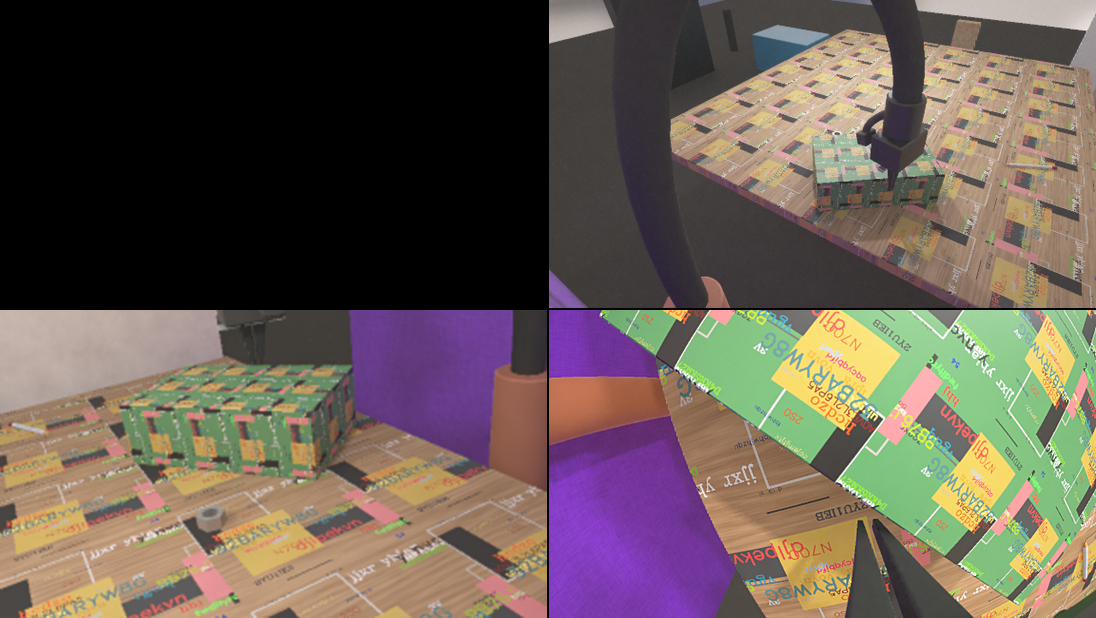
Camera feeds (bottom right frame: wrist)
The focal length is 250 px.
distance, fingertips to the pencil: 0.389 m
